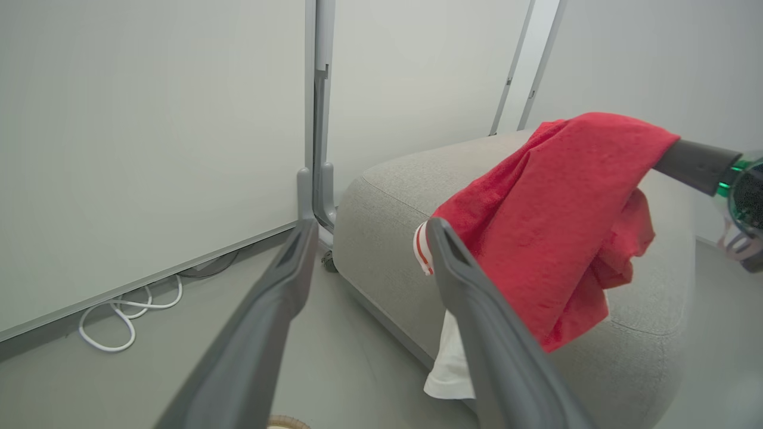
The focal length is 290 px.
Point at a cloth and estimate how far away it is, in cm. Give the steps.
Position in the image: (549, 219)
Opposite edges: (527, 142), (632, 267)
Apparent span = √((632 - 527)² + (267 - 142)²) = 163 px
True span ≈ 10.3 cm
Depth = focal length × true span / apparent span = 290 × 10.3 / 163 = 18.3 cm
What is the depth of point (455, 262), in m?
0.08
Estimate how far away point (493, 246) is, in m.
0.22
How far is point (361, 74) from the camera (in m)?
0.79
